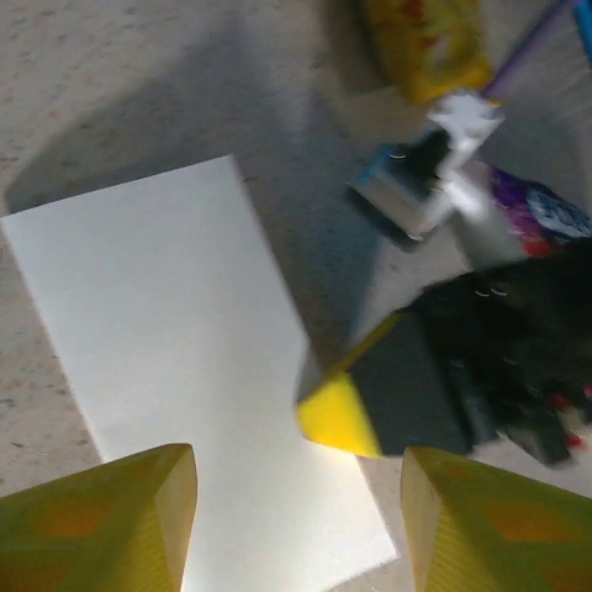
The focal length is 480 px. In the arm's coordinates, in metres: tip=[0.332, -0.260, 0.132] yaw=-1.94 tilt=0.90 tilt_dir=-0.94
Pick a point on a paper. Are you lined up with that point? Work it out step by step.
Paper: at (168, 345)
Spot straight below the gripper: (127, 442)
Gap right in the image ~ 0.014 m
Gap up in the image ~ 0.040 m
Image right, in the arm's axes = (cos(yaw), sin(yaw)) = (cos(-1.94), sin(-1.94)) = (-0.361, -0.933)
Image up, in the arm's axes = (-sin(yaw), cos(yaw)) = (0.933, -0.361)
Move = gap right * image right + gap up * image up = 0.014 * (-0.361, -0.933) + 0.040 * (0.933, -0.361) = (0.032, -0.028) m
New position = tip + move = (0.332, -0.260) + (0.032, -0.028) = (0.364, -0.288) m
Distance to move = sqrt(0.032**2 + (-0.028)**2) = 0.043 m
Lined up (within 0.02 m)? 0.043 >= 0.02, so no
